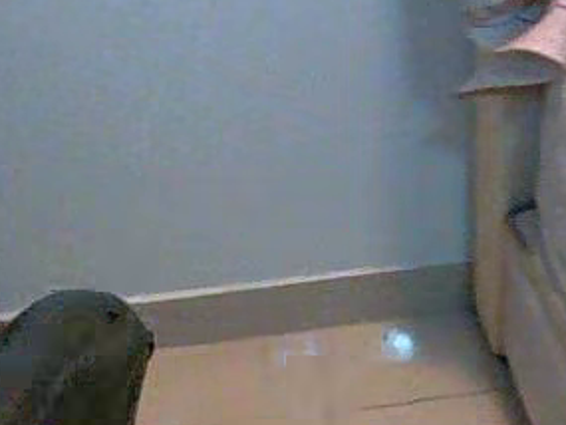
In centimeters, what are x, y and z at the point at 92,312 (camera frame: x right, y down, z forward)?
(-2.0, 1.1, 8.8)

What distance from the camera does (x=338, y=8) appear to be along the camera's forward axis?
3.088 feet

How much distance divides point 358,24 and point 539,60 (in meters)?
0.270

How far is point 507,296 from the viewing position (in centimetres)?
95.6

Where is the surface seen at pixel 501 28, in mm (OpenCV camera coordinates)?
(206, -172, 753)

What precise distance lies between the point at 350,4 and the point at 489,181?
0.853 feet

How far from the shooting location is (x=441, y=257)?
111.1cm

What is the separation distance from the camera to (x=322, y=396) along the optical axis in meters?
1.071

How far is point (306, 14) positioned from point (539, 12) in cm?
29.9

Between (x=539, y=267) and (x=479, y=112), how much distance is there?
202mm

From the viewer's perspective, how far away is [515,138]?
86.1 centimetres

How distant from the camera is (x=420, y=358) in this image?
1.103m

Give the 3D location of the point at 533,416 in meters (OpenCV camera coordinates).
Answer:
(0.284, 0.230, 0.888)

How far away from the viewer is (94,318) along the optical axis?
0.288 ft

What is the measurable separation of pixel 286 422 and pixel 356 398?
9.7 cm

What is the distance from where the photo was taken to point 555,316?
77.6 cm

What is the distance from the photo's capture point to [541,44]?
715 millimetres

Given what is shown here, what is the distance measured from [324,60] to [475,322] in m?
0.445

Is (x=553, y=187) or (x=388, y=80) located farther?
(x=388, y=80)
